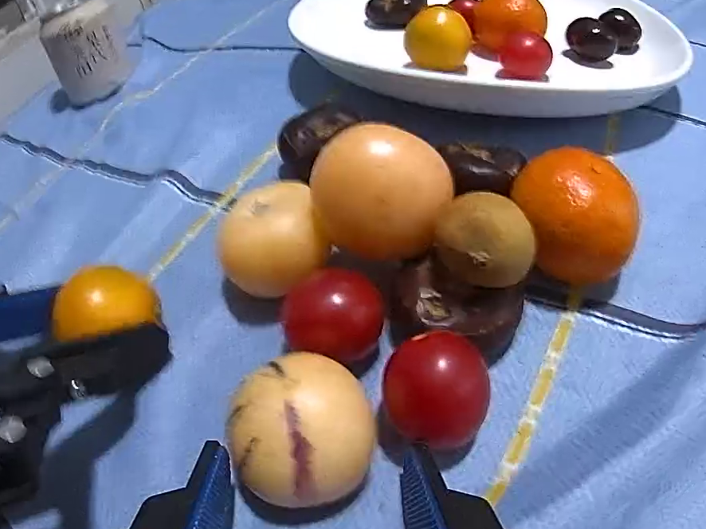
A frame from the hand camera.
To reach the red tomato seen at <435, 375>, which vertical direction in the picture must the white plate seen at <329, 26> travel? down
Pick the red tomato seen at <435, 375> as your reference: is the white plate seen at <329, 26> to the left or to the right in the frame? left
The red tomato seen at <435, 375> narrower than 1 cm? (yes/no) no
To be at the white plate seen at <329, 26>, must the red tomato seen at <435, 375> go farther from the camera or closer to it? farther
